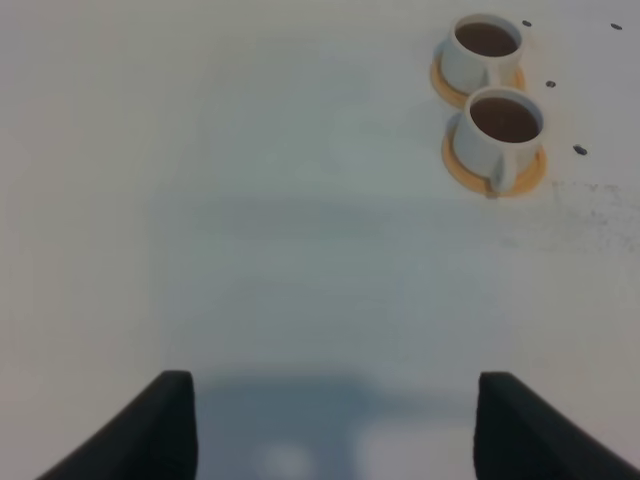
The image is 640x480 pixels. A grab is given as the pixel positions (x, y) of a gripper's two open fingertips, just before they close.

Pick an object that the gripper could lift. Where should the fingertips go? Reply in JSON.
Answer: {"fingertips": [[440, 125], [549, 165]]}

